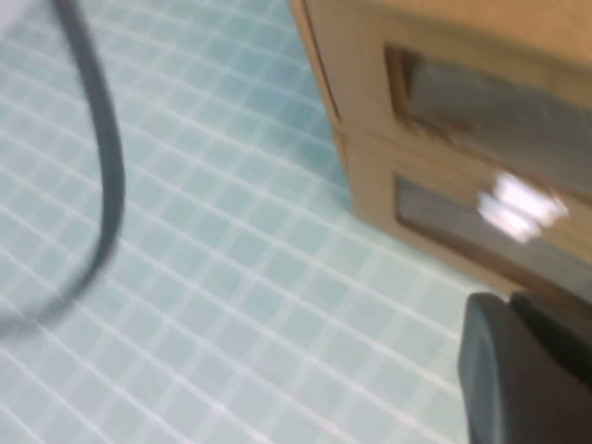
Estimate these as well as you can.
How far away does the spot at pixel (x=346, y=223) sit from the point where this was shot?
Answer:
0.539 m.
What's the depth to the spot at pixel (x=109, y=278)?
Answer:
0.590 m.
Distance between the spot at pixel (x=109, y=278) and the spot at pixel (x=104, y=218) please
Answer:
0.076 m.
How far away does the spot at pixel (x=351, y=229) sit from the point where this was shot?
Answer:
0.535 m.
